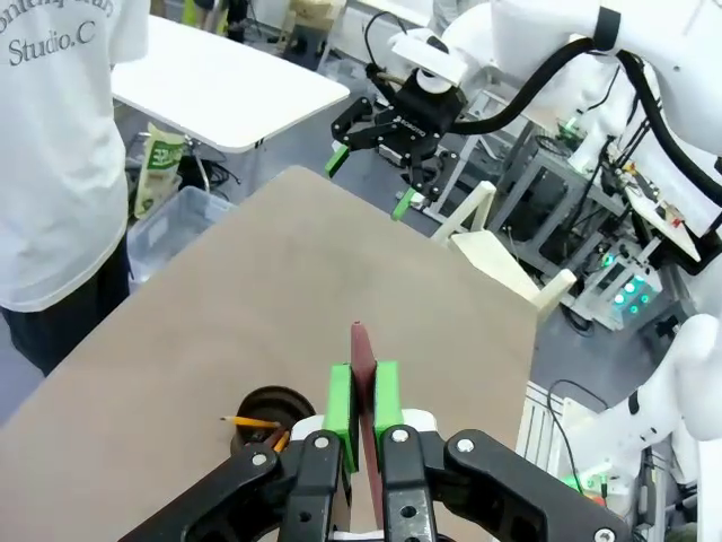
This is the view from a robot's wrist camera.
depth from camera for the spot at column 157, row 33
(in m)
1.164 m.
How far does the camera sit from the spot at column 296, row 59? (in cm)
356.4 cm.
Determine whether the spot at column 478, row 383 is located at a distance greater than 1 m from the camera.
Nope.
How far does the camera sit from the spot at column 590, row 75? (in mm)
2303 mm.
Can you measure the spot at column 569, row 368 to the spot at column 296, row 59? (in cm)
353.7 cm.
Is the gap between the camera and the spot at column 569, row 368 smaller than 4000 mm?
Yep.
